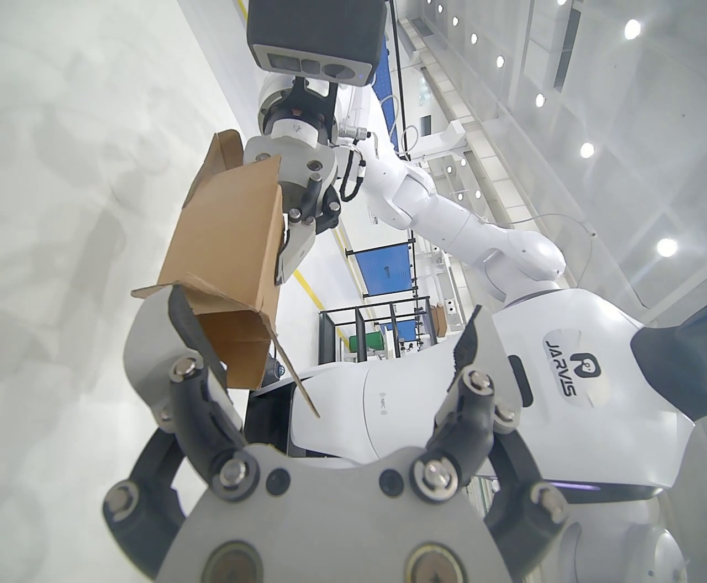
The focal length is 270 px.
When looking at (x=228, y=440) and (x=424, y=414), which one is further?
(x=424, y=414)

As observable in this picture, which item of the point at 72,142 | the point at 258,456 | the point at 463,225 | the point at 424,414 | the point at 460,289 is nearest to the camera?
the point at 258,456

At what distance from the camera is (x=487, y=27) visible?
402.4 centimetres

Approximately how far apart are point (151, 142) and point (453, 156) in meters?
6.152

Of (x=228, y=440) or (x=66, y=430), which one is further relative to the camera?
(x=66, y=430)

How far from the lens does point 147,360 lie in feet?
0.268

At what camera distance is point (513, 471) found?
0.231 feet

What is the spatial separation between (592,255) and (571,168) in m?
1.225

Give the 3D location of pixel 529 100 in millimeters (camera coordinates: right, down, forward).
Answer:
(2911, -2956, 3763)

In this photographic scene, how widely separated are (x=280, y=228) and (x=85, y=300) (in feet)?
0.603

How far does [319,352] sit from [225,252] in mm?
2417

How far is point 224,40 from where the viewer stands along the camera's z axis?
1669 millimetres

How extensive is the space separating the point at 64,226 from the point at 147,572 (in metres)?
0.260

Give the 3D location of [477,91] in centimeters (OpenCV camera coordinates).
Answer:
(258.2, -378.1, 467.0)

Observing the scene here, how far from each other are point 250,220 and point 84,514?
254mm

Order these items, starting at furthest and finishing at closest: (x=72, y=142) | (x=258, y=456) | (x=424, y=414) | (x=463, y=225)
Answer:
(x=463, y=225) → (x=424, y=414) → (x=72, y=142) → (x=258, y=456)

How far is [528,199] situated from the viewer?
4.185 meters

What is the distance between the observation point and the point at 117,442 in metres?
0.216

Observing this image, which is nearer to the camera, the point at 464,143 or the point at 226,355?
the point at 226,355

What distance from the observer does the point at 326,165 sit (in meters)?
0.203

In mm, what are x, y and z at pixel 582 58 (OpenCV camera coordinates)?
(2934, -2837, 2783)

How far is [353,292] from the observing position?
4.287 metres

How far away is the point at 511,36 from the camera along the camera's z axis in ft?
11.966
